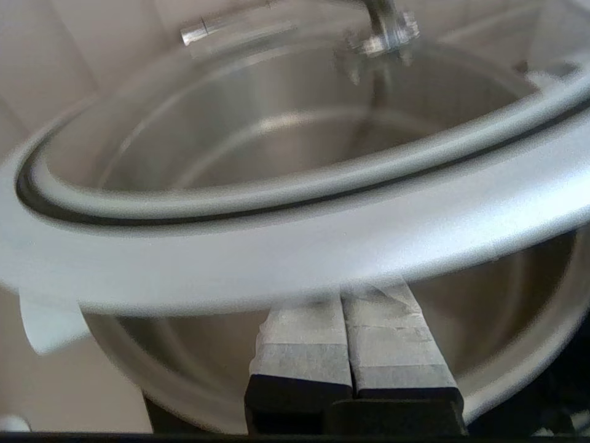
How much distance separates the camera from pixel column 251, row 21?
I'd say 38.3 cm.
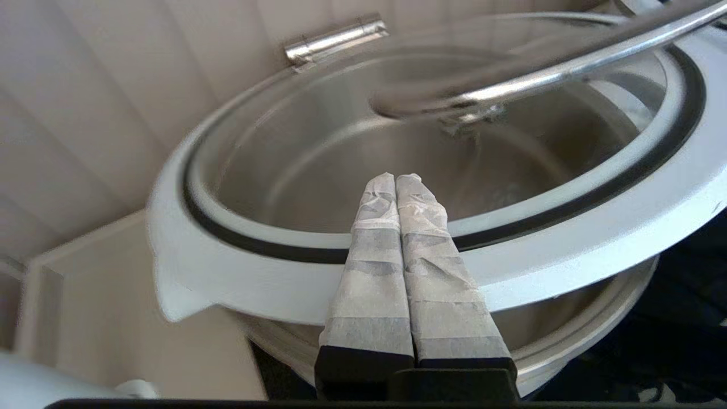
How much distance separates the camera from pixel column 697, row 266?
I'd say 32.4 cm.
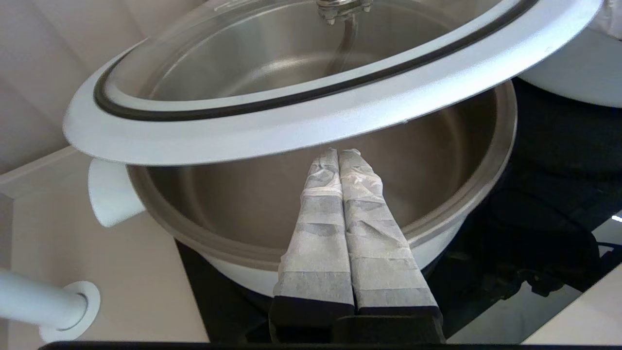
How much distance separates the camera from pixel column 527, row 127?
I'd say 37.8 cm.
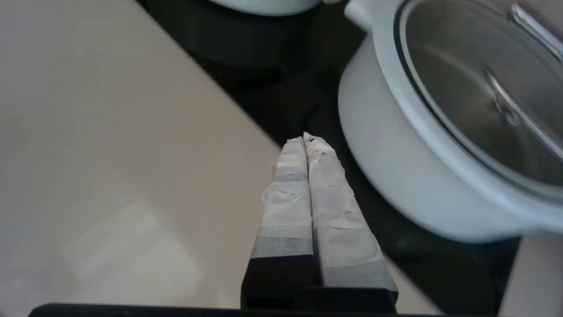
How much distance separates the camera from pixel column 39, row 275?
I'd say 21.9 cm.
